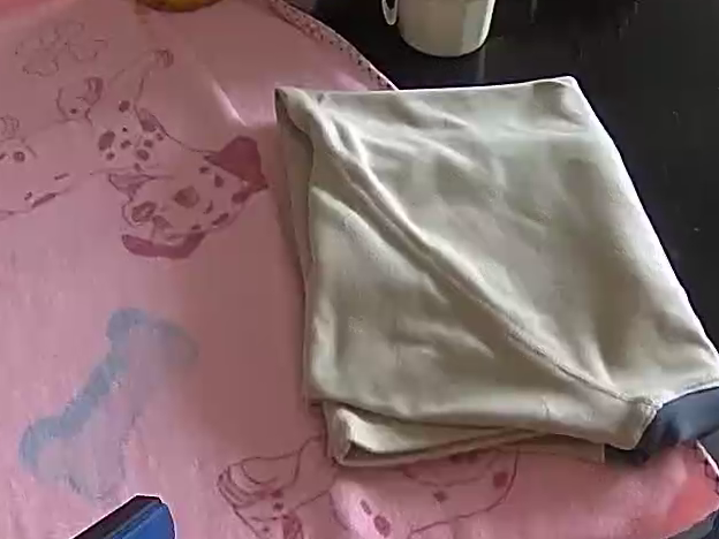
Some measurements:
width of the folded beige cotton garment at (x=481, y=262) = 18cm
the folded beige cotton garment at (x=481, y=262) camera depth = 41cm
